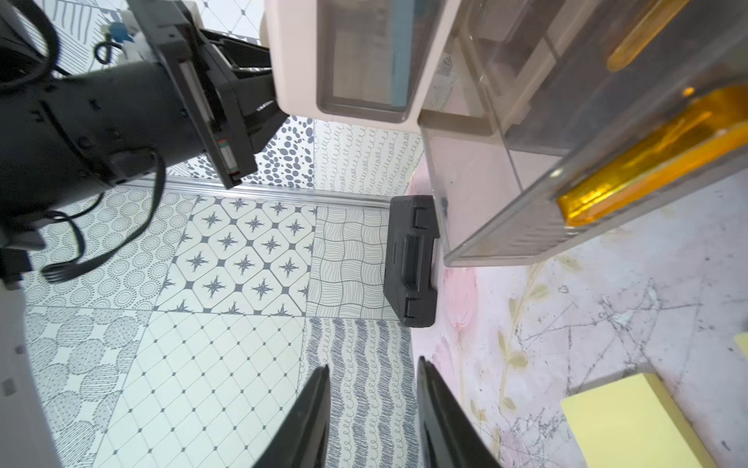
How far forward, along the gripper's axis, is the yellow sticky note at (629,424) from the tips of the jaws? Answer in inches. 1.6 inches
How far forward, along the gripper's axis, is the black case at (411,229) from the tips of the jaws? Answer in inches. 14.3 inches
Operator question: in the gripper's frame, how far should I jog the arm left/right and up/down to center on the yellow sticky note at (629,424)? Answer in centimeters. 17.0 centimeters to the right and 9.6 centimeters down
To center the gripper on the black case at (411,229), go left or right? right
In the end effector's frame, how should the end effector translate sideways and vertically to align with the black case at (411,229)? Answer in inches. 2.8 inches to the right and 4.9 inches down
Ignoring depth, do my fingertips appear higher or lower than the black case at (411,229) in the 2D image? lower
